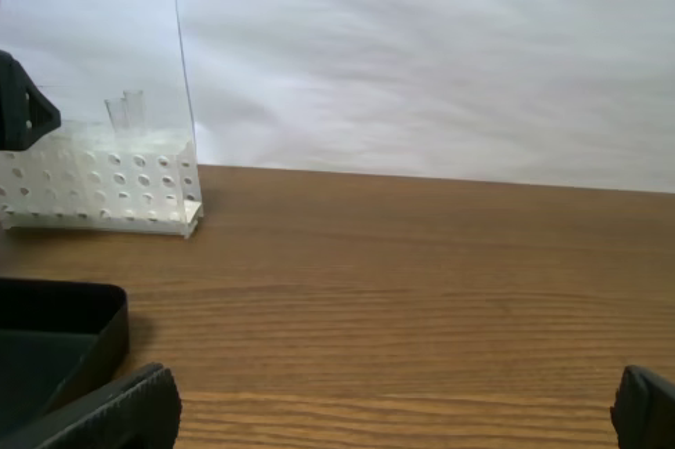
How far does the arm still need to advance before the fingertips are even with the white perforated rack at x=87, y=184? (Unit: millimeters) 322 mm
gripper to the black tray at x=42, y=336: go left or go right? left
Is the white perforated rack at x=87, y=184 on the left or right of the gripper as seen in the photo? left
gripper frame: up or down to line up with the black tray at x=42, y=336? down
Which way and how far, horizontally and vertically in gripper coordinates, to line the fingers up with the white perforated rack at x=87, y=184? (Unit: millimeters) 293 mm to the left, 69 mm down
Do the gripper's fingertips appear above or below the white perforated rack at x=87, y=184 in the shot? below
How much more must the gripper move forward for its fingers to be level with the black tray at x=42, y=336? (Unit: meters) 0.185 m
